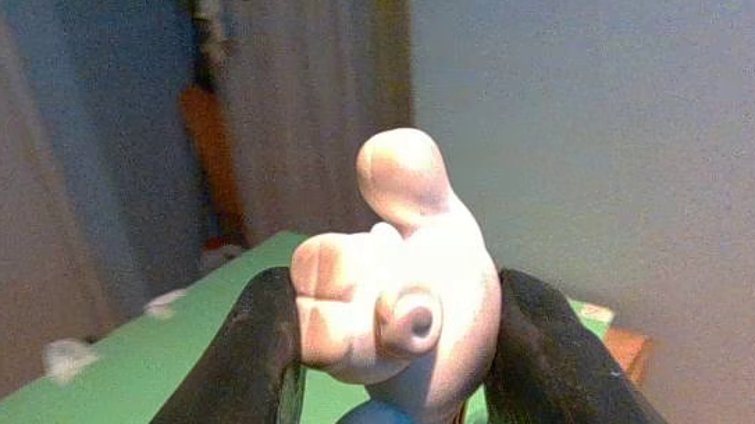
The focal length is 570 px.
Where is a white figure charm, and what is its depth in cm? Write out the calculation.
Position in the image: (399, 298)
Endpoints: (301, 334), (500, 291)
Size in the image = √((500 - 301)² + (334 - 291)²) = 204 px
Physical size ≈ 3.2 cm
Depth = focal length × physical size / size in the image = 570 × 3.2 / 204 = 8.9 cm
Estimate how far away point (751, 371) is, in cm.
54.0
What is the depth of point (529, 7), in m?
0.511
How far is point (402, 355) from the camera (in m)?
0.083
